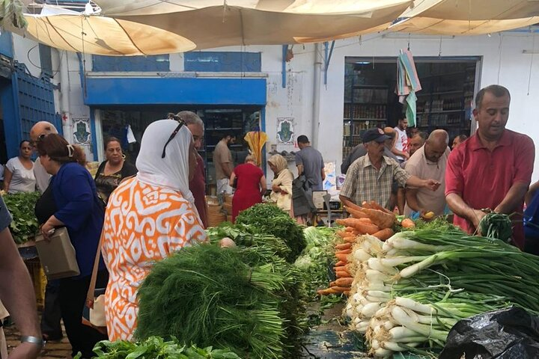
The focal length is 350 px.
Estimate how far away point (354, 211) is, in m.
3.361
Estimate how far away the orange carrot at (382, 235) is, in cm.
286.5
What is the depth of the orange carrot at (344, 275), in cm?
302.5
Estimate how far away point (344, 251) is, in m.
3.162
